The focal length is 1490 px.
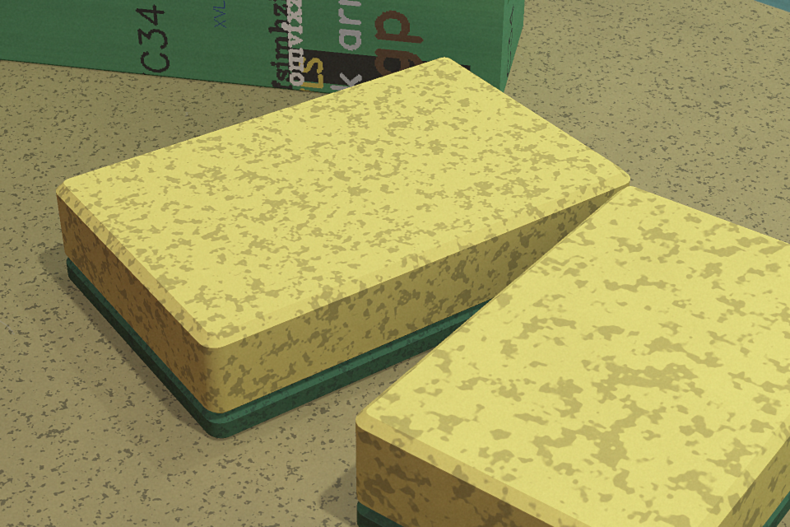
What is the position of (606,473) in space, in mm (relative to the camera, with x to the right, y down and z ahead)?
(37, 37, 262)

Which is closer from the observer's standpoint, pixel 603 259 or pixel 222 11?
pixel 603 259

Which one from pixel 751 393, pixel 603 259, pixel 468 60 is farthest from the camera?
pixel 468 60

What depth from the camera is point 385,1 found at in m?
0.41

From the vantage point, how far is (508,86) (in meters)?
0.44

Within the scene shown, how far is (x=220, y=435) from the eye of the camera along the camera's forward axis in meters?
0.31

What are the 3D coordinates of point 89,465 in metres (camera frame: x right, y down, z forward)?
(-0.062, 0.041, 0.305)

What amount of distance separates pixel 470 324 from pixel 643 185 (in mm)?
115

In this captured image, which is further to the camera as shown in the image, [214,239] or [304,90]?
[304,90]

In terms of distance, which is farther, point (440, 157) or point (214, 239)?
point (440, 157)

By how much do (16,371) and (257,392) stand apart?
5.9cm

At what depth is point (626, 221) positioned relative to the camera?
327mm

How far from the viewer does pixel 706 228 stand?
0.33m

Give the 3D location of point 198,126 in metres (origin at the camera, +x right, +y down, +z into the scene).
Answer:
(-0.055, -0.038, 0.418)

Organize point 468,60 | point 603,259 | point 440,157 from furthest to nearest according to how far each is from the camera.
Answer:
point 468,60, point 440,157, point 603,259

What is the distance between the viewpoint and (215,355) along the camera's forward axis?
0.978ft

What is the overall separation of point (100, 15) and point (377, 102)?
0.343ft

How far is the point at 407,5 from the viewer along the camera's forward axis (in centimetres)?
41.2

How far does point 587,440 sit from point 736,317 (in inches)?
1.97

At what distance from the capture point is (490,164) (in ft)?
1.15

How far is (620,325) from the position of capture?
29.7 cm

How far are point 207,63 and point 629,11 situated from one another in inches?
5.47
